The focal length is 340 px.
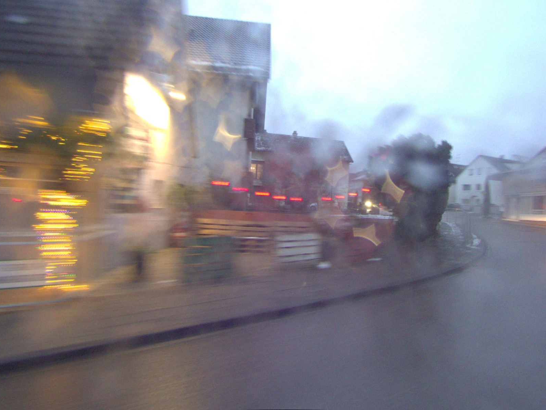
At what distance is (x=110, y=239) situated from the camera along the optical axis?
21.7 ft

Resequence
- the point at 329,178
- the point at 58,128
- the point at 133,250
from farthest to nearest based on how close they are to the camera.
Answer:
1. the point at 329,178
2. the point at 133,250
3. the point at 58,128

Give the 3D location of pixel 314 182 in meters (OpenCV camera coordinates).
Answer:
(1.96, -1.02, 15.61)

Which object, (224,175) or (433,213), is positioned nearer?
(433,213)

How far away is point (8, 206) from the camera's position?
249 inches

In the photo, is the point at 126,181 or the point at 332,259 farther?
the point at 332,259

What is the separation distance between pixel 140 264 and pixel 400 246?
8.15 m

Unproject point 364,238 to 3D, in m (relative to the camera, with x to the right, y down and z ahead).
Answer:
(2.62, 0.91, 9.49)

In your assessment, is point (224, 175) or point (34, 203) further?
point (224, 175)

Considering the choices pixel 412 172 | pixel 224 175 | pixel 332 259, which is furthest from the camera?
pixel 224 175

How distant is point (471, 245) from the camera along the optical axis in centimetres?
1269

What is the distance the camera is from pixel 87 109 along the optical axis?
19.3 feet

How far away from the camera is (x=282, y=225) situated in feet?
34.4

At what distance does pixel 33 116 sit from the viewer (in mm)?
5391

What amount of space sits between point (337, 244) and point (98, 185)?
6120mm

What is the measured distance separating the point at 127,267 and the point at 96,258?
2.92ft

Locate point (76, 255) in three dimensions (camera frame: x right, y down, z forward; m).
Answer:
(-3.23, 0.80, 5.70)

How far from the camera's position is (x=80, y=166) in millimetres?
5276

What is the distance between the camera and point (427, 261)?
9158mm

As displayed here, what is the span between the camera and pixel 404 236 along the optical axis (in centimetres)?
1139

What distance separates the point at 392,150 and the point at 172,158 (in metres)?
7.13

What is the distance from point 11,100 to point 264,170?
33.2ft

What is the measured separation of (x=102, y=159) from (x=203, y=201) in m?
4.91
